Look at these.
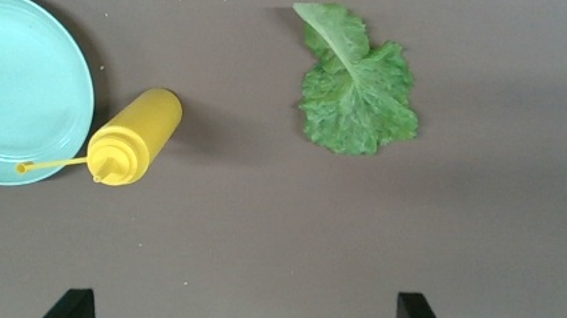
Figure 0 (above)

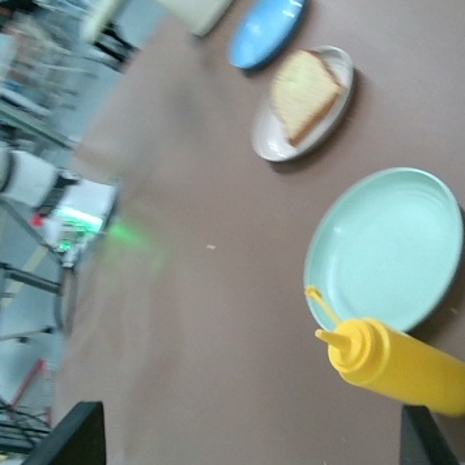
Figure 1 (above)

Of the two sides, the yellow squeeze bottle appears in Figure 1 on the right.
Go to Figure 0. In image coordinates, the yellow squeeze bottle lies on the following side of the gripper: left.
